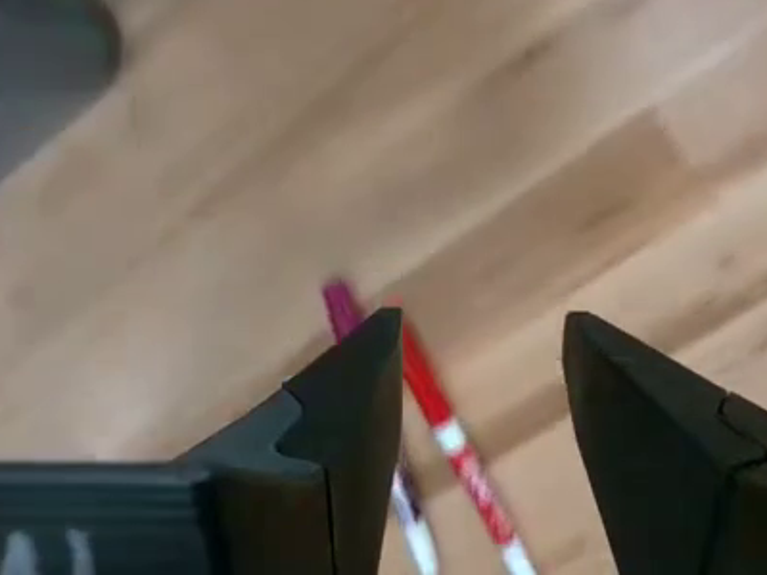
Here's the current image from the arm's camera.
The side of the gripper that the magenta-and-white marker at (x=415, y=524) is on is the left.
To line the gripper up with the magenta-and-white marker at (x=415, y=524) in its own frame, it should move 0.8 inches to the left and 5.9 inches down.
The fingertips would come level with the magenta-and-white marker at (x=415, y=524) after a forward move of 4.3 inches.
